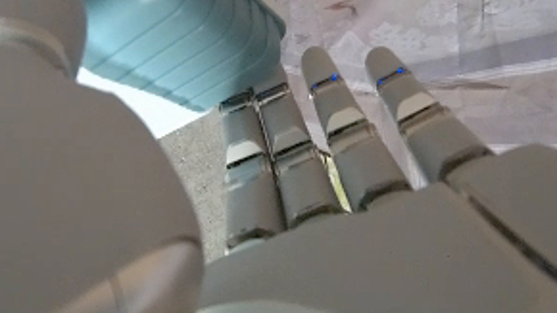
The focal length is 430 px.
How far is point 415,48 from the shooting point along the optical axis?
46.6 centimetres

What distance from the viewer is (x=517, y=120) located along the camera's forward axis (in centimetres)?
39.4

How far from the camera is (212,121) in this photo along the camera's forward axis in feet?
2.972

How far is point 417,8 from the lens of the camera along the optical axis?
1.504ft
